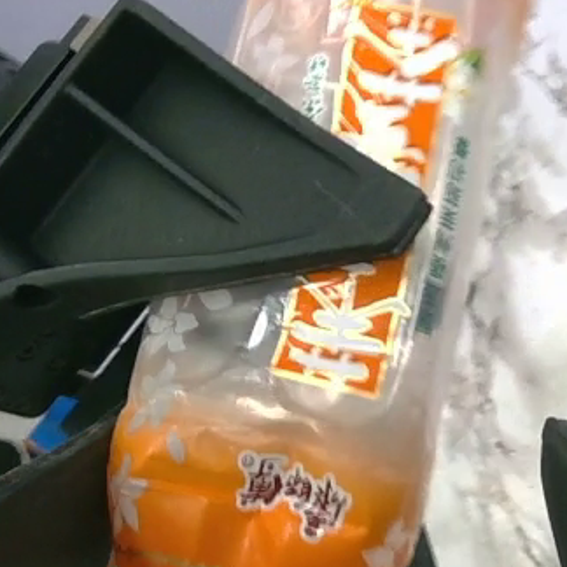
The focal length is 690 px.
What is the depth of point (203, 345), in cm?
13.5
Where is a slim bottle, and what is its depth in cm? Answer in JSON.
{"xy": [275, 438], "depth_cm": 12.5}
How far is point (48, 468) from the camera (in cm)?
11.4
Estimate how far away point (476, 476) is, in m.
0.496
